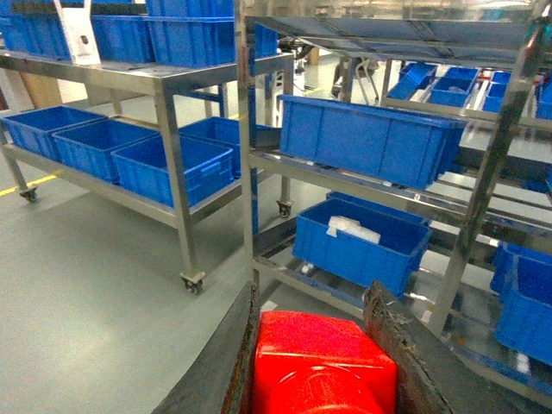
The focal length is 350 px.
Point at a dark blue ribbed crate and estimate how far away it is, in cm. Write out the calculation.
Pixel: (359, 138)
Endpoints: (362, 172), (373, 107)
Size in the image = √((373 - 362)² + (172 - 107)²) = 66 px
Real size ≈ 17.3 cm
Depth = focal length × real size / size in the image = 350 × 17.3 / 66 = 91.7 cm
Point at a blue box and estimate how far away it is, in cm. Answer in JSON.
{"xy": [351, 258], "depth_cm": 117.3}
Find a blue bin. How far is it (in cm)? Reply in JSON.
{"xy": [84, 147], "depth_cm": 155.0}
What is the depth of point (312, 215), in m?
1.350
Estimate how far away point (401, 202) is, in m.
0.849
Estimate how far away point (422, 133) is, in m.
0.832
